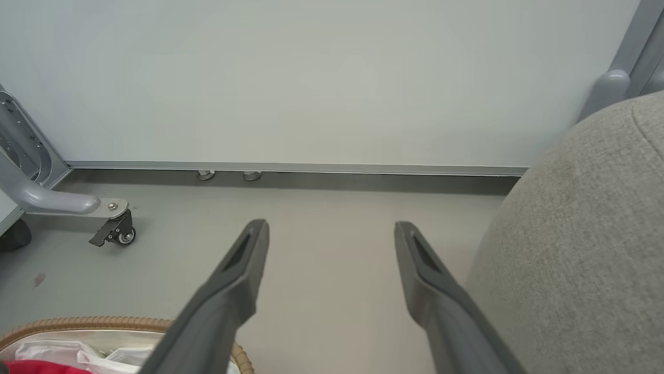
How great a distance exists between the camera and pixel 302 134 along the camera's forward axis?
1.724 feet

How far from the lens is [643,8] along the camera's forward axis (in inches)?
14.05

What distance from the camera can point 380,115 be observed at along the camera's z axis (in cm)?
48.5

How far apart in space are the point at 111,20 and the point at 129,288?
15.90 inches

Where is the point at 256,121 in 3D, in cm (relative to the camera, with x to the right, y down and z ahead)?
(-12.4, -10.7, 51.8)

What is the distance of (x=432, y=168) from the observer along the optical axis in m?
0.54

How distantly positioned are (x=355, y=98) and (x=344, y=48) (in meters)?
0.07

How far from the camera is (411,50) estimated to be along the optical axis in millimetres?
418

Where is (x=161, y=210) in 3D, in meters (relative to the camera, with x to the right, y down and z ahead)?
(-0.345, 0.048, 0.623)

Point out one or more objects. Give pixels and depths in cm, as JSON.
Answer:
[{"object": "caster", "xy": [113, 229], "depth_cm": 52.0}, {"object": "seat", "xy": [616, 229], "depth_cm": 14.5}]

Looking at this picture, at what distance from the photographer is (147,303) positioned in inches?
18.36

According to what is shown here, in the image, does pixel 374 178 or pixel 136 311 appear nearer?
pixel 136 311

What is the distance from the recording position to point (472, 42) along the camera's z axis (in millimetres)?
404

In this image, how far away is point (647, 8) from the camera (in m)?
0.36

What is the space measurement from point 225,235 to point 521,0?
0.54 meters

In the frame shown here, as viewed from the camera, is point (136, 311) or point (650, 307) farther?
point (136, 311)

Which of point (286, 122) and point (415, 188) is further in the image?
point (415, 188)

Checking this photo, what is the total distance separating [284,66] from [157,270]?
1.277 feet
